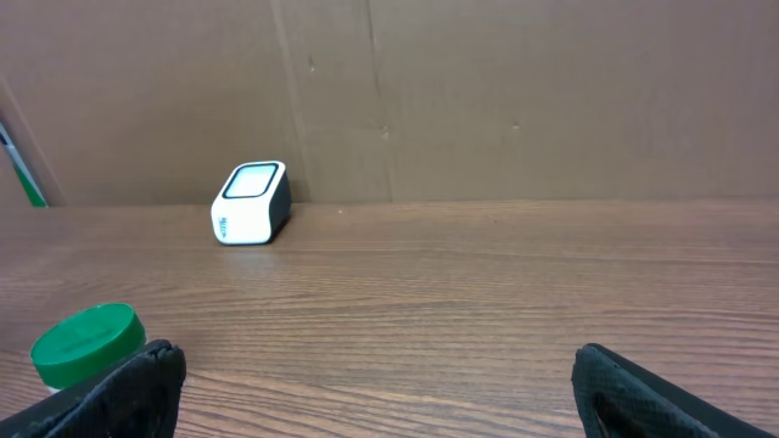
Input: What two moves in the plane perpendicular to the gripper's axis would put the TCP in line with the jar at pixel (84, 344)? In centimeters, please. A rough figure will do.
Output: left: 21, down: 13
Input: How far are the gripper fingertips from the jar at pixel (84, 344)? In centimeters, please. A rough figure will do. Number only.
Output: 28
